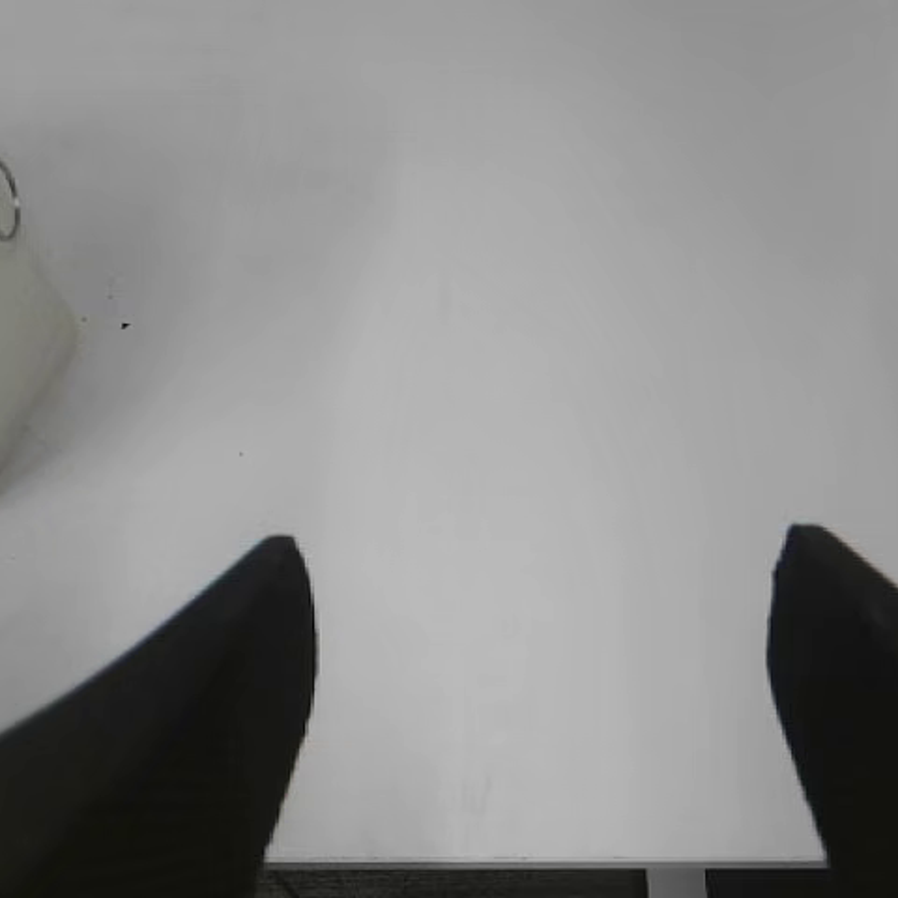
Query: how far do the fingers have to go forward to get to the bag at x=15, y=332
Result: about 244 millimetres
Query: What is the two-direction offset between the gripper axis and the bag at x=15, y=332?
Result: 201 millimetres to the left, then 45 millimetres down
